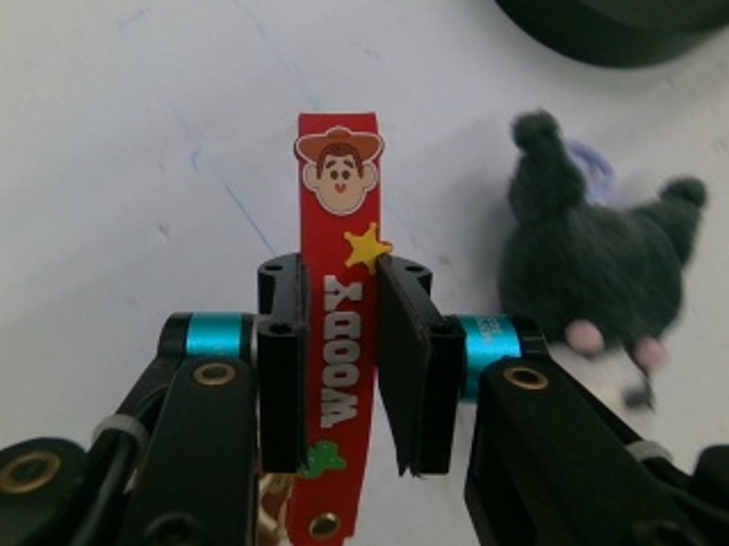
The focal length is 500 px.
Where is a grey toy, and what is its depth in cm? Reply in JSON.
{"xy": [595, 258], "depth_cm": 16.7}
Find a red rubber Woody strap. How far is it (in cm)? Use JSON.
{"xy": [340, 142], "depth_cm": 10.3}
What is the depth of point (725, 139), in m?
0.24
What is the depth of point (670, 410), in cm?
21.9
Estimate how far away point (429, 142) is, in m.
0.22
